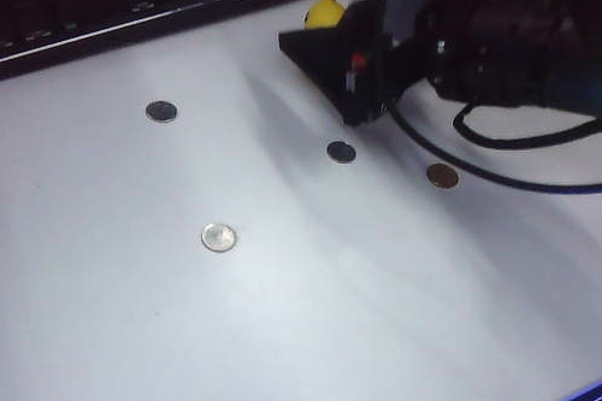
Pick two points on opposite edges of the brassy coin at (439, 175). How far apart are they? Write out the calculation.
True span ≈ 2.1 cm
Endpoints: (426, 175), (458, 175)
Span in the image = 458 - 426 = 32 px
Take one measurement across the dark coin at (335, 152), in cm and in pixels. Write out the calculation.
True span ≈ 1.9 cm
Endpoints: (325, 152), (355, 152)
Span in the image = 355 - 325 = 30 px
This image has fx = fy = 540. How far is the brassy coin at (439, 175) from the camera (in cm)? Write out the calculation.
Depth = focal length * true span / span in the image = 540 * 2.1 / 32 = 35.4 cm
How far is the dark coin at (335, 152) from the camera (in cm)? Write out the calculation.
Depth = focal length * true span / span in the image = 540 * 1.9 / 30 = 34.2 cm
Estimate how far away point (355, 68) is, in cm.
28.9
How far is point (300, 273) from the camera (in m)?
0.289
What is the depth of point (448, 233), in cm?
31.9
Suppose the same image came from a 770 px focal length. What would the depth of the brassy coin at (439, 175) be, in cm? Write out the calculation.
Depth = focal length * true span / span in the image = 770 * 2.1 / 32 = 50.5 cm
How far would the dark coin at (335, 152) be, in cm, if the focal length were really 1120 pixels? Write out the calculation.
Depth = focal length * true span / span in the image = 1120 * 1.9 / 30 = 70.9 cm
